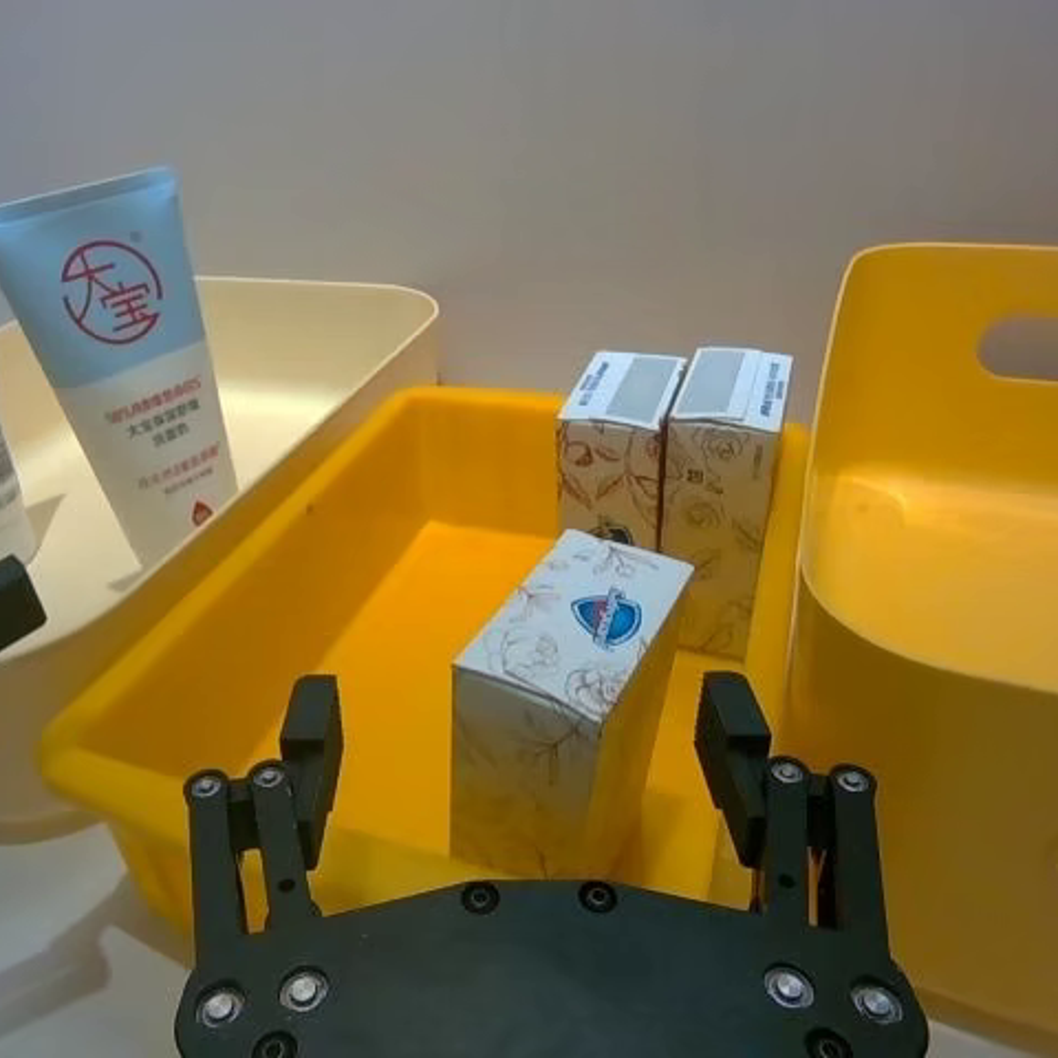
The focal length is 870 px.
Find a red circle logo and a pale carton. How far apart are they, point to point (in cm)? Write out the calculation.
Red circle logo: pixel (109, 276), depth ≈ 32.1 cm
Pale carton: pixel (620, 402), depth ≈ 29.6 cm
Difference across the image ≈ 19.3 cm
Depth difference = 32.1 − 29.6 = 2.5 cm
Straight-line distance = √(difference across the image² + depth difference²) = √(19.3² + 2.5²) = 19.5 cm
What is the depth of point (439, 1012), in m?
0.102
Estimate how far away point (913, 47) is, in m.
0.357
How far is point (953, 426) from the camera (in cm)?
40.6
